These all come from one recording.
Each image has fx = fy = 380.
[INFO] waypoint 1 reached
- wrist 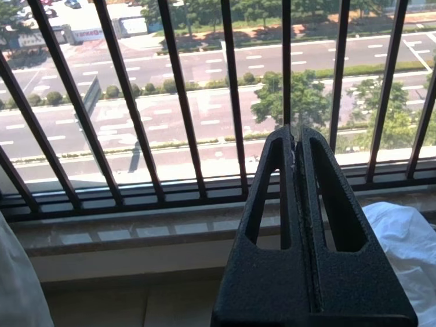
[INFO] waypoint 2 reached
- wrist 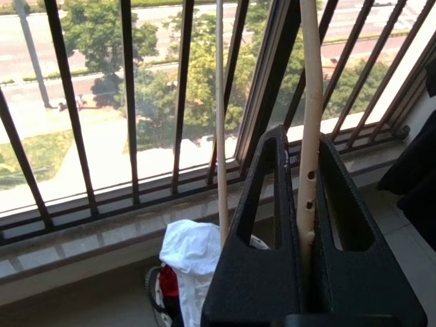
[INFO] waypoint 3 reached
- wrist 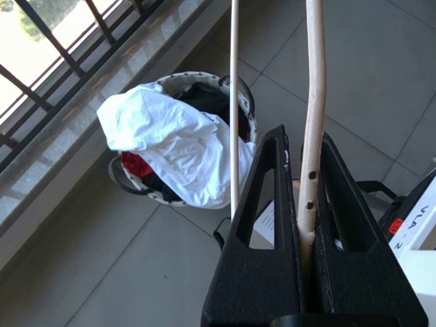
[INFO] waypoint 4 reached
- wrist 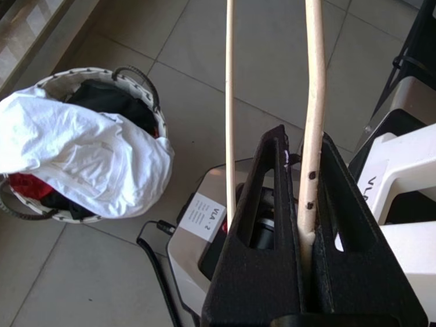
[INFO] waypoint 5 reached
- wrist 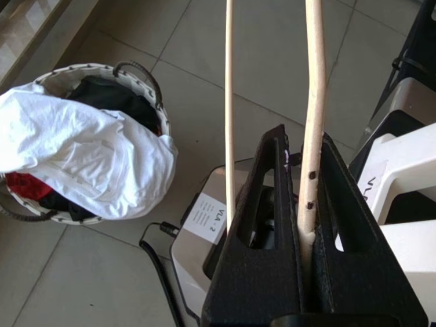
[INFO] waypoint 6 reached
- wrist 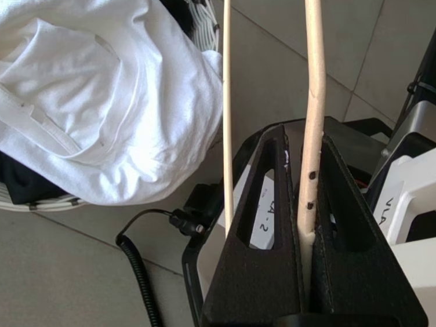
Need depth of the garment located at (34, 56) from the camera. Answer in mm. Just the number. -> 338
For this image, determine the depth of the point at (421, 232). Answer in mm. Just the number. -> 406
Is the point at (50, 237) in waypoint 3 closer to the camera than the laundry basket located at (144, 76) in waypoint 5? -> No
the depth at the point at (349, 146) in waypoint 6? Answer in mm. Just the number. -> 642
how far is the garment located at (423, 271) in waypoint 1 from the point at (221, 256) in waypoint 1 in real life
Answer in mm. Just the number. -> 616
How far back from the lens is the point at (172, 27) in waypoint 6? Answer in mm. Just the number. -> 419
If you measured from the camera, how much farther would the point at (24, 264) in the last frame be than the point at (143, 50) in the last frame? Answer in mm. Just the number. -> 272
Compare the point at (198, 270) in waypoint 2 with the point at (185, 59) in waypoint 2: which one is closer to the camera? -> point at (185, 59) in waypoint 2
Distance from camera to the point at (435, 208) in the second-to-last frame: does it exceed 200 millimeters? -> Yes
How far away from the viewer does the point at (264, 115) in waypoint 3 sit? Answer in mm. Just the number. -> 1378
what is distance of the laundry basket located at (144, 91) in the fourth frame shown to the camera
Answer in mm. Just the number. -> 942
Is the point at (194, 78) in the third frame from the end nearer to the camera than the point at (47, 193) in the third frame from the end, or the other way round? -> point at (47, 193) in the third frame from the end
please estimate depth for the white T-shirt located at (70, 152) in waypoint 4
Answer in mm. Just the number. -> 829
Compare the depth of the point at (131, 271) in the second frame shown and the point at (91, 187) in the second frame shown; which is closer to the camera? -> point at (91, 187) in the second frame shown
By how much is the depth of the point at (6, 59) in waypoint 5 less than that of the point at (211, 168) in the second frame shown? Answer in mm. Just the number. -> 300
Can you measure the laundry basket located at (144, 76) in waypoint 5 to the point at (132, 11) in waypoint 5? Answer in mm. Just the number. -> 548
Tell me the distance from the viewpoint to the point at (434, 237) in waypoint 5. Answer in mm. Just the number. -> 276
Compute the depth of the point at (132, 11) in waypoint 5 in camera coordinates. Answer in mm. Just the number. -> 1332
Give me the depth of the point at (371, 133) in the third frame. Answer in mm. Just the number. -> 1352
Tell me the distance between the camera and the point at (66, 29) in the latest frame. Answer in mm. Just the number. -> 348
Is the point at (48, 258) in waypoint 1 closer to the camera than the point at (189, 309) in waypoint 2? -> No
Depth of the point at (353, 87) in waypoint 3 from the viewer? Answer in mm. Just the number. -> 1394
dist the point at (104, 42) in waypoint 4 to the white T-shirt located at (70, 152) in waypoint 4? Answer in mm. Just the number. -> 630
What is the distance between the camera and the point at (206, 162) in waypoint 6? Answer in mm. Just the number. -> 839
